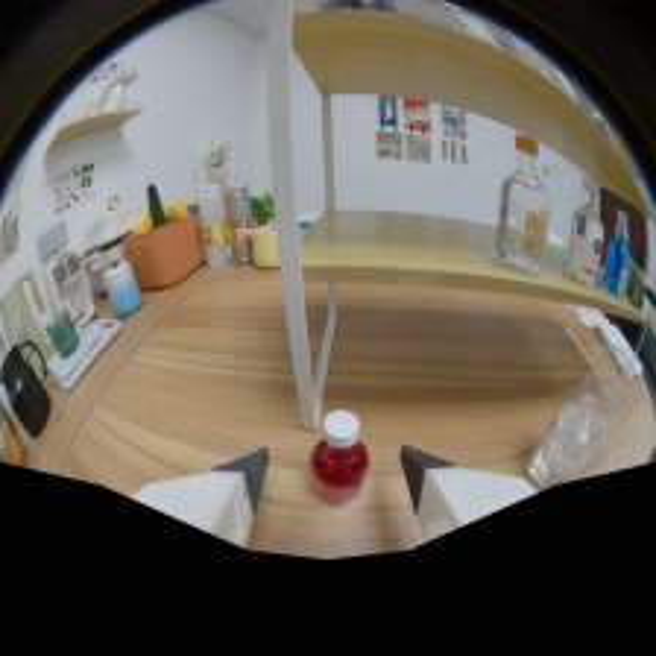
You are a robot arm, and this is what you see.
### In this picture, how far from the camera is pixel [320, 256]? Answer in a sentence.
Its depth is about 5.7 in.

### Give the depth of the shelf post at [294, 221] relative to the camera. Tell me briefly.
Estimated at 4.7 in.

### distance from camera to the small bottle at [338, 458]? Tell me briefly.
Close to 5.2 in.

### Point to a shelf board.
[440, 250]

